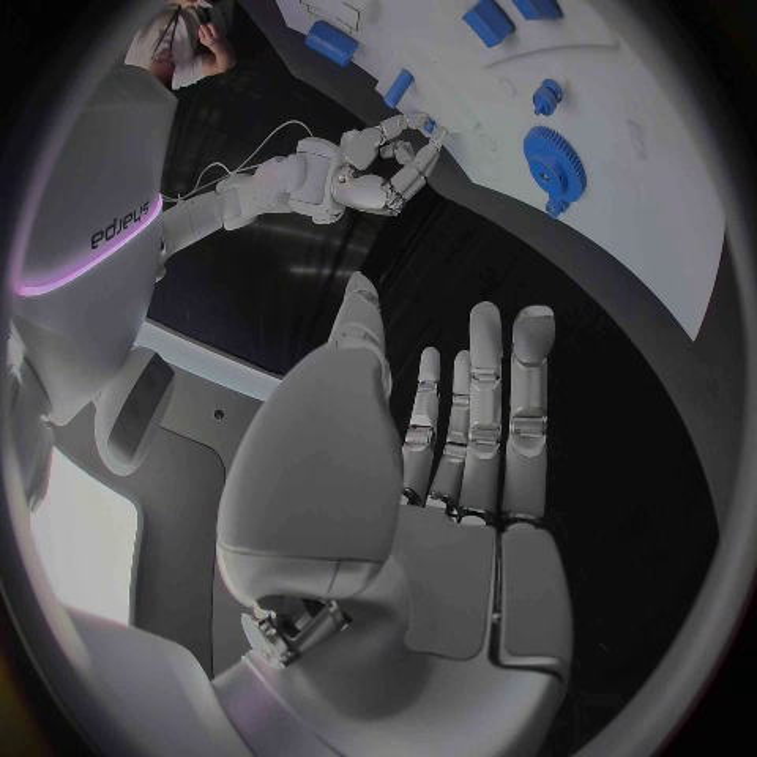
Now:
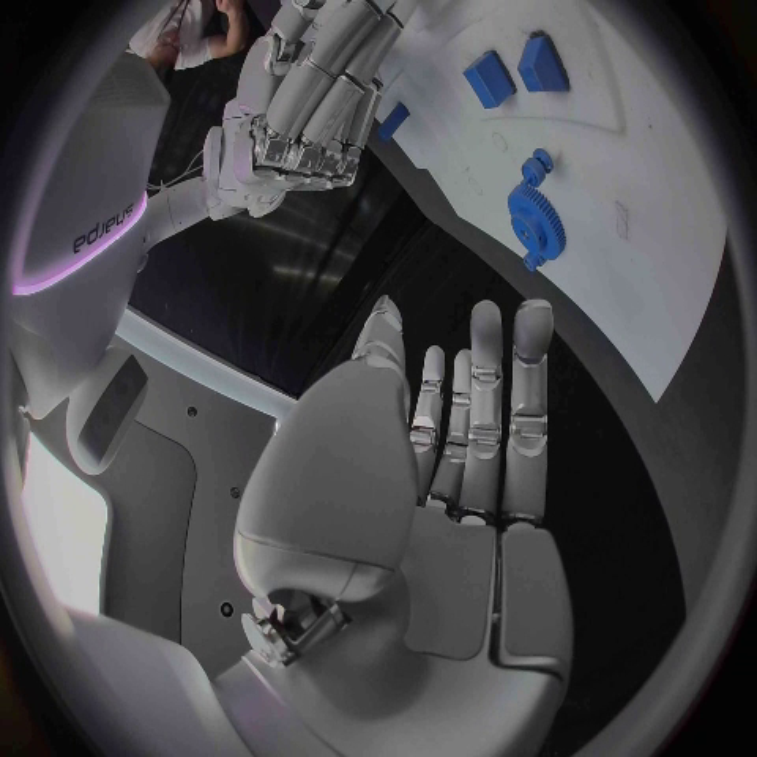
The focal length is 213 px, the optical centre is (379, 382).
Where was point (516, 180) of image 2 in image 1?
[529, 124]
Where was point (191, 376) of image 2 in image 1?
[216, 382]
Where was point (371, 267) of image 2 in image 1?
[387, 256]
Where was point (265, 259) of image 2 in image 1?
[280, 261]
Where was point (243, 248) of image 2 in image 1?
[259, 251]
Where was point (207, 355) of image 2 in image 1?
[230, 360]
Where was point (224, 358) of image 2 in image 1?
[248, 362]
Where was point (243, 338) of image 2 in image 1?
[265, 340]
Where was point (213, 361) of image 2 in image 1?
[237, 366]
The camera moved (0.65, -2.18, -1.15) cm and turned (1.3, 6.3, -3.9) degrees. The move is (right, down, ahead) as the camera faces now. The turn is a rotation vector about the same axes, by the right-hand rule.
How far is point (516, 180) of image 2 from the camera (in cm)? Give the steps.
In image 1: (529, 124)
Lens distortion: too large to triangulate
Estimated depth ≈ 12.5 cm
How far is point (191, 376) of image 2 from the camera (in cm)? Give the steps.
In image 1: (216, 382)
Lens distortion: too large to triangulate
Estimated depth ≈ 106.2 cm
